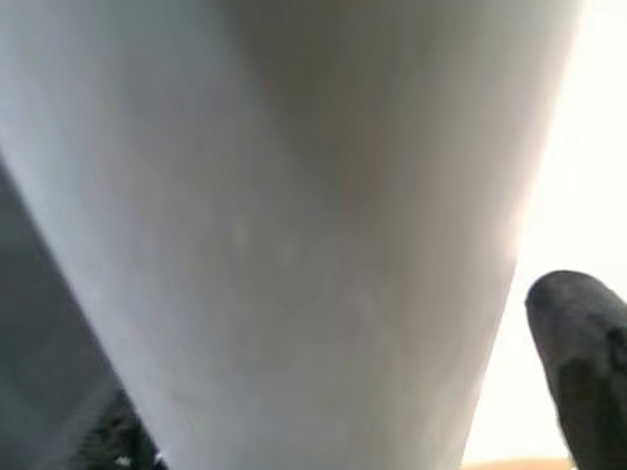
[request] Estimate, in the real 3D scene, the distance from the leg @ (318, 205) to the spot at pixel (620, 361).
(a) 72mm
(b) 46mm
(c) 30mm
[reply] b
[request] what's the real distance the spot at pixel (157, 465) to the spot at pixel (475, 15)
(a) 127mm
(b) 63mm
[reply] b
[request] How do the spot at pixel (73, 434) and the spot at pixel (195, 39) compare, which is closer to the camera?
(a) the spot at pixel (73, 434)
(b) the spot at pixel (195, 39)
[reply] b
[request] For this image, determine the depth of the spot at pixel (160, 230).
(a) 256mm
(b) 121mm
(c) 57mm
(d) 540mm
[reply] c
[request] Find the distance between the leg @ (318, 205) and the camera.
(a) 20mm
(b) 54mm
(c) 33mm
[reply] b
